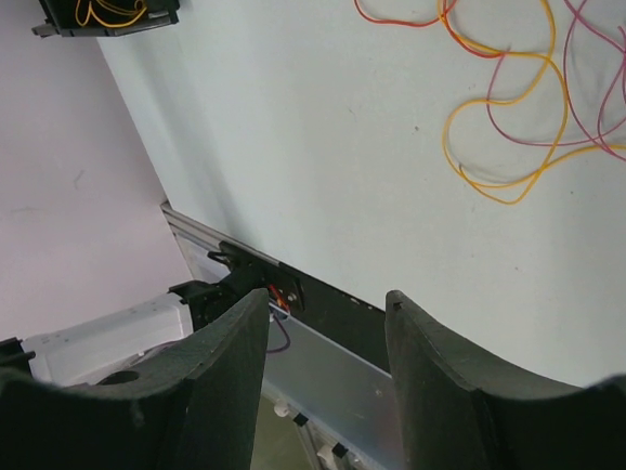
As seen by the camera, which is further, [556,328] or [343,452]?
[343,452]

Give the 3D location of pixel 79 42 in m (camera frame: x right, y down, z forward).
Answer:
(-0.379, -0.312, 0.703)

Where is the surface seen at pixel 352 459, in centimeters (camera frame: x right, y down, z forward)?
(8.7, 49.5, 91.4)

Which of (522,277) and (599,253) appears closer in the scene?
(599,253)

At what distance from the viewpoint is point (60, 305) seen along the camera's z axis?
0.803m

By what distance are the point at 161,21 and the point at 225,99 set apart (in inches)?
4.06

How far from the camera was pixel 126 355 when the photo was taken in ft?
1.802

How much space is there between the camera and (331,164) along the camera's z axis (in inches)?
17.47

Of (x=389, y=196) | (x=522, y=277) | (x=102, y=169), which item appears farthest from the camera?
(x=102, y=169)

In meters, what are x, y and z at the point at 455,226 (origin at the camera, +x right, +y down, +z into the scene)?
(0.126, -0.007, 0.371)

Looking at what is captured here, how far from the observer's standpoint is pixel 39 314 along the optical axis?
30.72 inches

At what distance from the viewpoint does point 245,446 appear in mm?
107

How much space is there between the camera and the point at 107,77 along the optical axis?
748 mm

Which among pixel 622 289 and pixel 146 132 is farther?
pixel 146 132

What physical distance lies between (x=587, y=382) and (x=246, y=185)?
0.455 meters

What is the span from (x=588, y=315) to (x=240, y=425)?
32.5 centimetres

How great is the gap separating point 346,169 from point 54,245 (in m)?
0.601

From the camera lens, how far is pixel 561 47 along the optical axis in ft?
0.799

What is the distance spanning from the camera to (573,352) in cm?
35.2

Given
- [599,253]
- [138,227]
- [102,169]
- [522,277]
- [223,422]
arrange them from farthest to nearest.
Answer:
[138,227]
[102,169]
[522,277]
[599,253]
[223,422]

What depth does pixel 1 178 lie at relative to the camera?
682 millimetres

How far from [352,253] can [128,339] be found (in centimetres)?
31.0

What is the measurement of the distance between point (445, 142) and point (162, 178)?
600mm
